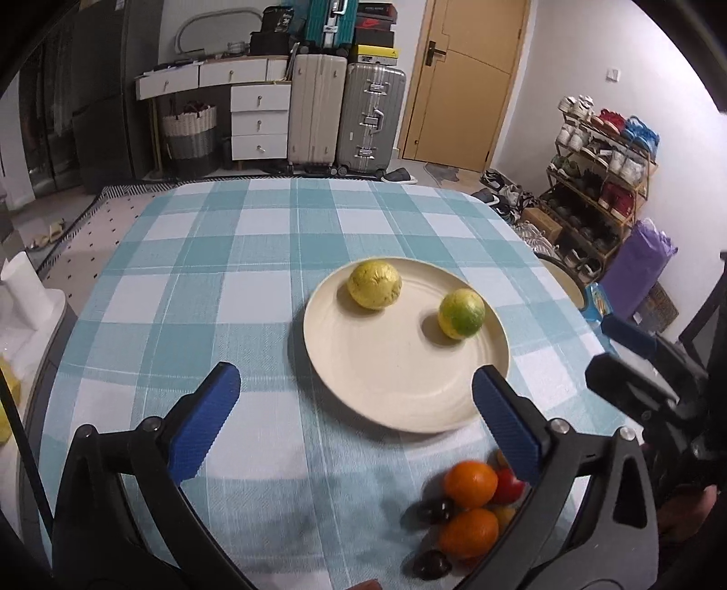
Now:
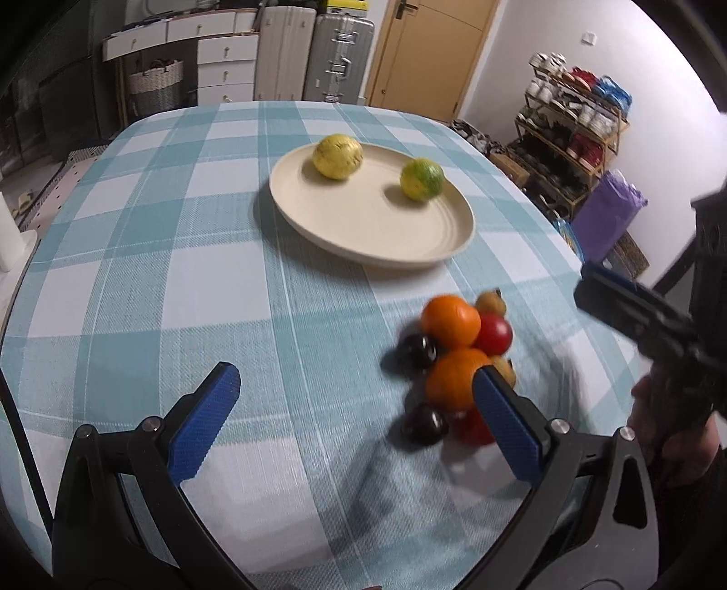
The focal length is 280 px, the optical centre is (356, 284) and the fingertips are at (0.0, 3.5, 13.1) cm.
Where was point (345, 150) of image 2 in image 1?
[382, 284]
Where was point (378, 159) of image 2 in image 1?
[417, 276]
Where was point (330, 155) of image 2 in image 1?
[366, 290]
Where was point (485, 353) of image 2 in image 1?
[499, 505]
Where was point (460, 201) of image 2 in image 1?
[498, 334]
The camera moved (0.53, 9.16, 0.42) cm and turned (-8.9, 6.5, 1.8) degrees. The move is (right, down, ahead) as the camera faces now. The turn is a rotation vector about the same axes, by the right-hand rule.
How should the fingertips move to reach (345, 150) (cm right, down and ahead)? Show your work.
Same point in image 1: (382, 284)
Lens distortion: too large to triangulate
Depth by eye ≈ 25.2 cm
Right of the camera ≈ -1.1 cm
Down from the camera ≈ -13.1 cm
Offset = (right, down, depth) - fingertips = (-1.1, -13.1, 25.2) - (0.0, 3.5, 13.1) = (-1.1, -16.6, 12.1) cm
Between the fingers? no
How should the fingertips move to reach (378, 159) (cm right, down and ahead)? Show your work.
Same point in image 1: (417, 276)
Lens distortion: too large to triangulate
Depth by eye ≈ 31.8 cm
Right of the camera ≈ 2.7 cm
Down from the camera ≈ -15.2 cm
Offset = (right, down, depth) - fingertips = (2.7, -15.2, 31.8) - (0.0, 3.5, 13.1) = (2.7, -18.7, 18.7) cm
Between the fingers? no
